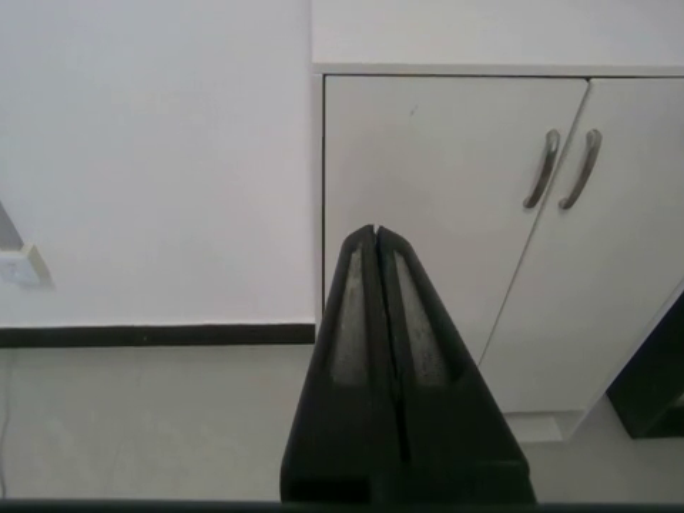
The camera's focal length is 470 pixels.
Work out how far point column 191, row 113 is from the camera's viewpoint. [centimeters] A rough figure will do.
68 centimeters
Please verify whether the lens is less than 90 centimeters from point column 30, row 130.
Yes
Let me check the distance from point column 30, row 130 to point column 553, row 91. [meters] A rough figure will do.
0.70 meters
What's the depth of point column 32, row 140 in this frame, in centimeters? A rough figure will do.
69 centimeters
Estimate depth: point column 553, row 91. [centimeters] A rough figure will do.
40 centimeters
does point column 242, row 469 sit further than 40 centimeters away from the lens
Yes
